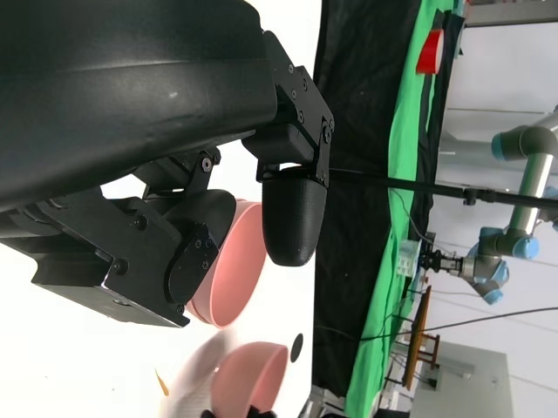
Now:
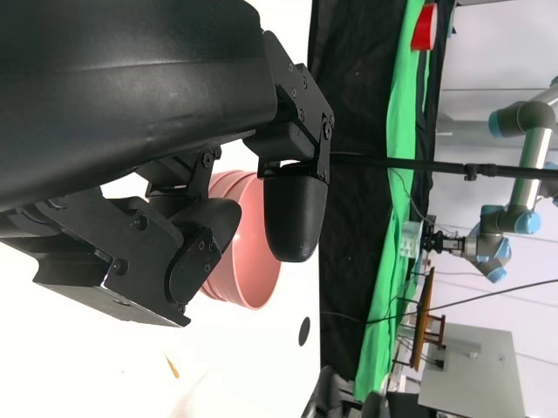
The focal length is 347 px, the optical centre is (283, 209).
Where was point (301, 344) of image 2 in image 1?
[293, 360]
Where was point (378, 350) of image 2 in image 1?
[371, 367]
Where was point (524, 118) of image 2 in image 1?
[526, 143]
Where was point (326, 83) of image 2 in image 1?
[331, 100]
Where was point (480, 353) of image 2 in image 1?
[474, 374]
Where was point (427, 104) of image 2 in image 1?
[431, 125]
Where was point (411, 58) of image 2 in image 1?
[416, 81]
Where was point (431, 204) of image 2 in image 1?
[430, 223]
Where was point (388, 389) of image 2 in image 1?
[379, 406]
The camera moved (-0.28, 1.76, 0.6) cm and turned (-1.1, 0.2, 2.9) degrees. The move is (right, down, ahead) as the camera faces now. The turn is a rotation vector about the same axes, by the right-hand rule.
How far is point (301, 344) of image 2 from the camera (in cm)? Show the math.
Match in image 1: (293, 360)
Lens distortion: small
With the camera's turn undone = (293, 360) rotated by (1.1, -0.2, -2.9) degrees = (299, 351)
Disparity in y = 351 - 344 = 7 px, too small to triangulate
Depth ≈ 68.1 cm
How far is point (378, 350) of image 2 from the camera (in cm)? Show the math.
Match in image 1: (371, 367)
Lens distortion: small
With the camera's turn undone = (371, 367) rotated by (1.1, -0.2, -2.9) degrees = (377, 354)
Disparity in y = 354 - 350 = 4 px, too small to triangulate
Depth ≈ 102.6 cm
